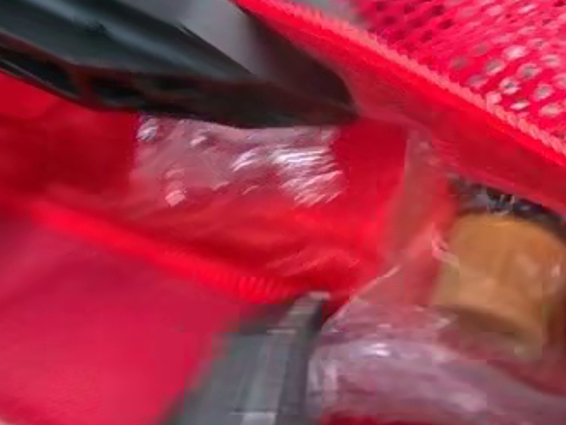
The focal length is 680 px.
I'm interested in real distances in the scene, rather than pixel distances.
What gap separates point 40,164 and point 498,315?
4.18 inches

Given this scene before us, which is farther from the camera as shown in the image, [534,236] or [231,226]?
[231,226]

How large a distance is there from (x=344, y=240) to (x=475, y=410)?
0.128 ft

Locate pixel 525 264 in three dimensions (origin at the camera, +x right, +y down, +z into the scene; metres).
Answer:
(0.035, 0.007, 0.095)

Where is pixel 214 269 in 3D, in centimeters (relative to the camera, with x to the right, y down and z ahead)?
(-1.3, 1.1, 13.3)

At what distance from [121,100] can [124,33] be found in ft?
0.06

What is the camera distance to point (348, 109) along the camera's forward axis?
0.364 feet

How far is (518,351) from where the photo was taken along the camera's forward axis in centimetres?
9.3

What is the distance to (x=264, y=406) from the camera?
0.225 ft

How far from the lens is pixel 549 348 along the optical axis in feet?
0.30

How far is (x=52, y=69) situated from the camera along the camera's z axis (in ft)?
0.37

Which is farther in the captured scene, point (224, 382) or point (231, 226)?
point (231, 226)

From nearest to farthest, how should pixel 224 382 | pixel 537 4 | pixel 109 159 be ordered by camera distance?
pixel 224 382 → pixel 537 4 → pixel 109 159

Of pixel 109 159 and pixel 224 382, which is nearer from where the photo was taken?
pixel 224 382

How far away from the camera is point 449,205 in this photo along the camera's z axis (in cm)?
10.5

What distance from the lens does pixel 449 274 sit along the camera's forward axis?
99mm

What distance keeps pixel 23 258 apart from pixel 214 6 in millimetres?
76

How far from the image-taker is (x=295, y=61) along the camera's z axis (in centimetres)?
10.2

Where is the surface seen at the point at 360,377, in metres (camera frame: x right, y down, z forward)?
(0.011, 0.024, 0.098)

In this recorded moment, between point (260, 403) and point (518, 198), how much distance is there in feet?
0.17

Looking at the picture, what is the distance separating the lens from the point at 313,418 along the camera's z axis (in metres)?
0.09

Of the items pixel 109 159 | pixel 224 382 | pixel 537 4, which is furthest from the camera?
pixel 109 159

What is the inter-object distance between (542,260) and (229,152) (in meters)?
0.07
